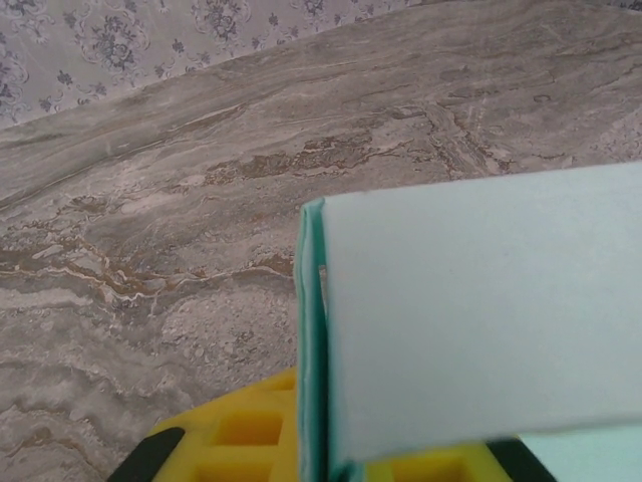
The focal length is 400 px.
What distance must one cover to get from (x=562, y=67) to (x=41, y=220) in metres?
0.418

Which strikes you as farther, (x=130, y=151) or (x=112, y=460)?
(x=130, y=151)

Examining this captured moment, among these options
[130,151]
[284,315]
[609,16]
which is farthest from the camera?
[609,16]

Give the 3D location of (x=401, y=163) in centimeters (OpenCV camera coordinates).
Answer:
(4.9, -5.1, 25.7)

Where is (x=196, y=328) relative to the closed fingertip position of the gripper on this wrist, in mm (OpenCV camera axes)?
(-61, 5, 87)

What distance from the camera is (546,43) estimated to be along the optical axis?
0.377m

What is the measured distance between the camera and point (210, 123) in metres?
0.322

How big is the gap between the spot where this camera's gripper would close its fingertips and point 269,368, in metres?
0.076

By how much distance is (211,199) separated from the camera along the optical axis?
0.813ft

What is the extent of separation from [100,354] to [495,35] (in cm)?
44.3

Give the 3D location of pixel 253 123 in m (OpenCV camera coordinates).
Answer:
(-0.058, -0.095, 0.314)

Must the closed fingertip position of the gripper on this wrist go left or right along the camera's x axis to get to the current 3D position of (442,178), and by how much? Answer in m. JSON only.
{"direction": "right", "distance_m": 0.071}

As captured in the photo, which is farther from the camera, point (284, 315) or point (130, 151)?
point (130, 151)

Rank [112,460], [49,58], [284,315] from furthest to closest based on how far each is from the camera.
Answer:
[49,58], [284,315], [112,460]

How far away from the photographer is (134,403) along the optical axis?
15.7 centimetres

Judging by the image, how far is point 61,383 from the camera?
0.545 feet

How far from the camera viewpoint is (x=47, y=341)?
0.182 meters

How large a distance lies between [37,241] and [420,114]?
27.2 centimetres

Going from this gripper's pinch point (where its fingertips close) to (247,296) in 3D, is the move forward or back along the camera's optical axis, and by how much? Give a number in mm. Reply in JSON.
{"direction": "forward", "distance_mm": 98}

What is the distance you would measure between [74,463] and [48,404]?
0.031 metres

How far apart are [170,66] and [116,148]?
171 mm

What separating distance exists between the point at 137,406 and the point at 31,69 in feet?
1.214

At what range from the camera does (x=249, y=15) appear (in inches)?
17.39

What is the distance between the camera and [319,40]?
0.437 m

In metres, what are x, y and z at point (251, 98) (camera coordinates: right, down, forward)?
(-0.066, -0.126, 0.346)

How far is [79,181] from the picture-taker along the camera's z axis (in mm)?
277
